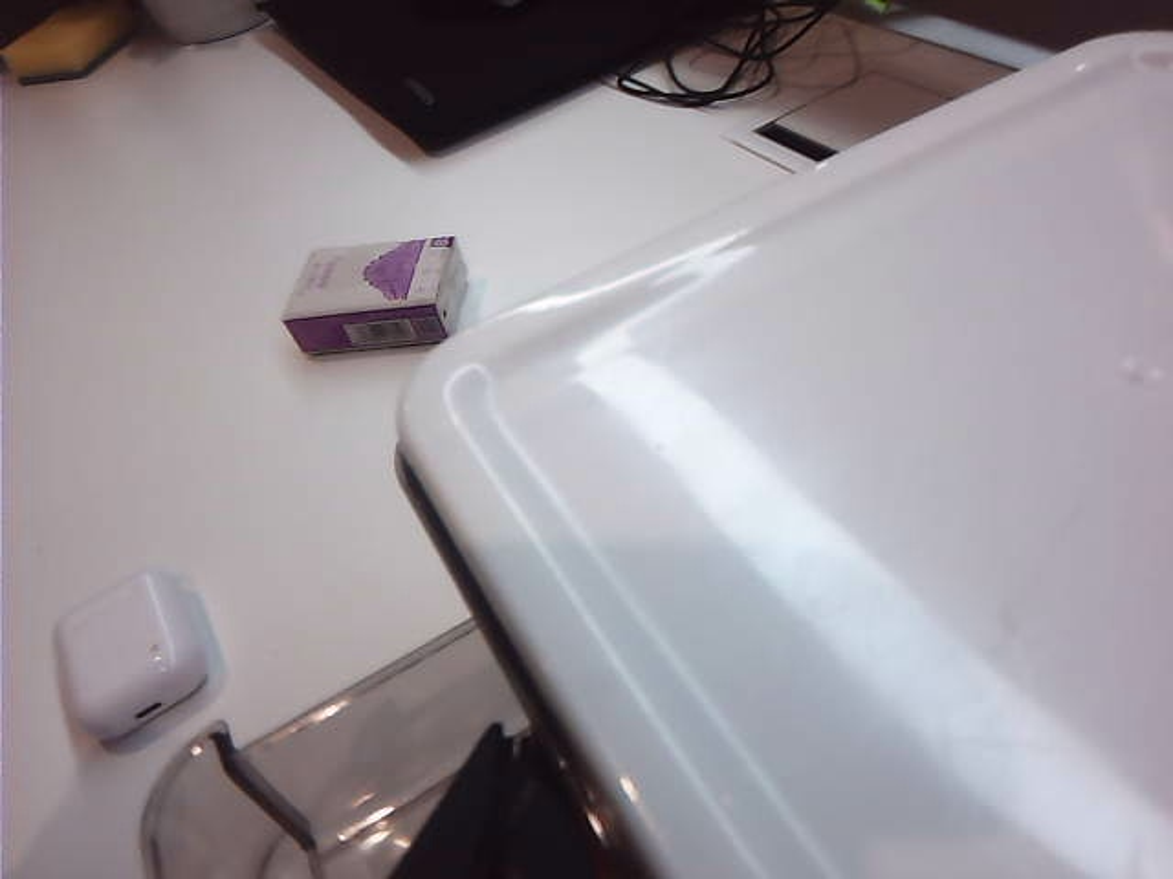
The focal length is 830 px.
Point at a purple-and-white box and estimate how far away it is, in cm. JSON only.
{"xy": [393, 293], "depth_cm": 38.7}
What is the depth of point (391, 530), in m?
0.326
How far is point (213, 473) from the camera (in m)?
0.365
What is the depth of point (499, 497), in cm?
11.3
